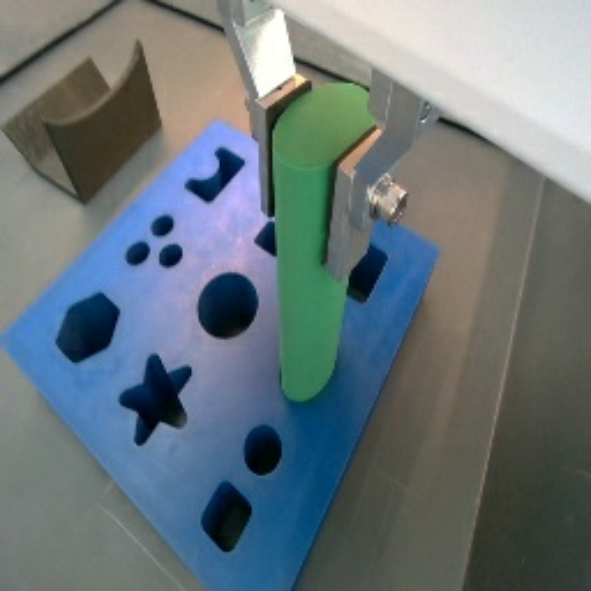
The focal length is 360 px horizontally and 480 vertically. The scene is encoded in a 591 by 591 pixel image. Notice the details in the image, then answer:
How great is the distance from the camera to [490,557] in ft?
0.718

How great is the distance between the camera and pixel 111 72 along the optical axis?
48.5cm

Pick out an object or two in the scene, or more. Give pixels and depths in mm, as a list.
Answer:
- long bright green rod (315,255): 144 mm
- blue block (137,324): 253 mm

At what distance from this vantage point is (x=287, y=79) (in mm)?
133

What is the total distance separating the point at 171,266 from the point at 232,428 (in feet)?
0.408

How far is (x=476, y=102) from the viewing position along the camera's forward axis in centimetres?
6.9

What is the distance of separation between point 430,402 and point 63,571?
0.886 feet

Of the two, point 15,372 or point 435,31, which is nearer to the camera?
point 435,31

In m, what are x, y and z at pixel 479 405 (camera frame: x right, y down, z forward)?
(0.148, 0.063, 0.280)

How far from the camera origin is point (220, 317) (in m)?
0.298

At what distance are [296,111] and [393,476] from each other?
20.6 centimetres

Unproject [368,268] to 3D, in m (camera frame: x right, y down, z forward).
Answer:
(0.066, -0.018, 0.301)

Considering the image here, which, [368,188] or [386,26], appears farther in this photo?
[368,188]

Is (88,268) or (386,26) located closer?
(386,26)

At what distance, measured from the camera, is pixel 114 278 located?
0.271 meters

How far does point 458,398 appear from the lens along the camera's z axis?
28.2 cm

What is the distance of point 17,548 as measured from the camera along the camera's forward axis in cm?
23.7

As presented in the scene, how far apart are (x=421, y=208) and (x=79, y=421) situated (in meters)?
0.330
